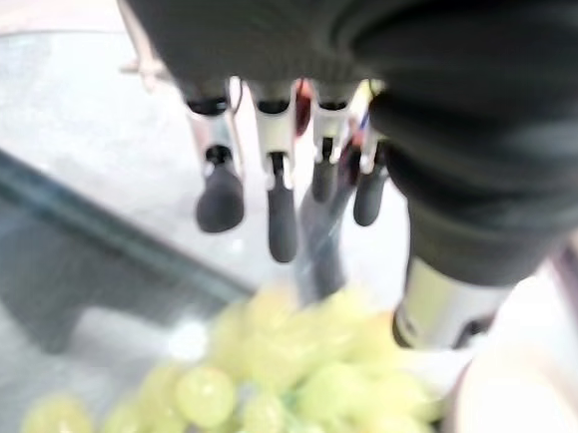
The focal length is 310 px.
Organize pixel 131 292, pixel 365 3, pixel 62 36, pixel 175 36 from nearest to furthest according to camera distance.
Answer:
pixel 365 3 → pixel 175 36 → pixel 131 292 → pixel 62 36

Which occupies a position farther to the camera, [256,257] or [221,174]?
[256,257]

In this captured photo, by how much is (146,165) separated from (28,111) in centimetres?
11.2

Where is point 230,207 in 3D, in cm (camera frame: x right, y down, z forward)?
(-2.1, -0.3, 11.6)

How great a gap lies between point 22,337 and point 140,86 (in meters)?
0.309

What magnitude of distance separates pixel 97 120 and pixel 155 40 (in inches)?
12.61

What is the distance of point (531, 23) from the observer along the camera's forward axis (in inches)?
1.50

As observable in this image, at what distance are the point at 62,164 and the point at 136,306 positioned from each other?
0.505ft

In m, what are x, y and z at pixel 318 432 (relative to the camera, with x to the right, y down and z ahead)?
(0.013, 0.094, 0.130)

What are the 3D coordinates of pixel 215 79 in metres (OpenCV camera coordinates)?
(-0.019, -0.035, 0.086)

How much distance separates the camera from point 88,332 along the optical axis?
210 mm

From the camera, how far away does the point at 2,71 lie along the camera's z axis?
335 mm

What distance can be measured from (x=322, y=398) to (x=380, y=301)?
0.667 feet

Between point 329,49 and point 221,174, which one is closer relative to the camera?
point 329,49

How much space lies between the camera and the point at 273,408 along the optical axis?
0.137m

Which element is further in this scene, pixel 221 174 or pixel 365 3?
pixel 221 174

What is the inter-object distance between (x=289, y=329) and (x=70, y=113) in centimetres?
32.4

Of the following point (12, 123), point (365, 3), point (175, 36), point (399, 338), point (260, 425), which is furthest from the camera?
point (12, 123)

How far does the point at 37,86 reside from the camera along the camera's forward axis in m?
0.340

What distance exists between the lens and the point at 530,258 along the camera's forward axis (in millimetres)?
61

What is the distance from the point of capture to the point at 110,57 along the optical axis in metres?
0.412

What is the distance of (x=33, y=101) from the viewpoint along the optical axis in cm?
32.5

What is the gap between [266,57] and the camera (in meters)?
0.074
